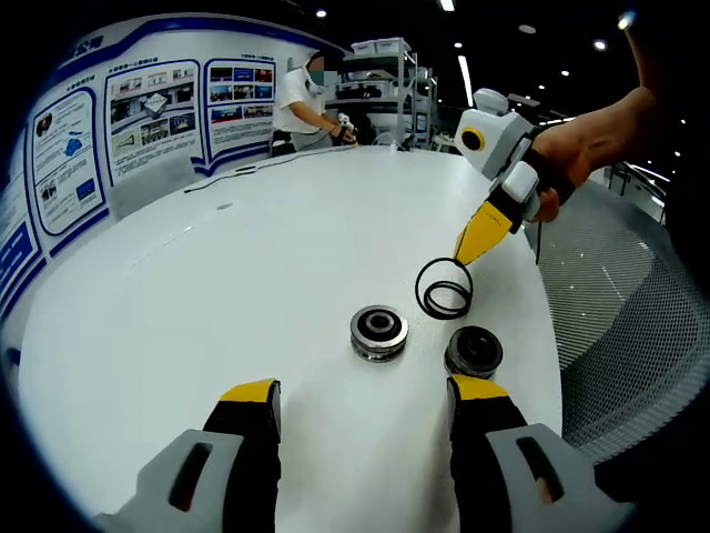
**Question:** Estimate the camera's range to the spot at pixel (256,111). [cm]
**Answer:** 197.4

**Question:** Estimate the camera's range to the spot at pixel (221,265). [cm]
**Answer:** 26.0

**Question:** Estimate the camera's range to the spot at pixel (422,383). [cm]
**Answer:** 14.3

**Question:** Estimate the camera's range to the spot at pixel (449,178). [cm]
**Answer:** 68.4

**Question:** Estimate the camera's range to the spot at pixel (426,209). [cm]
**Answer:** 41.6

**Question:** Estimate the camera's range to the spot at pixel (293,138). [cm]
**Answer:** 139.5

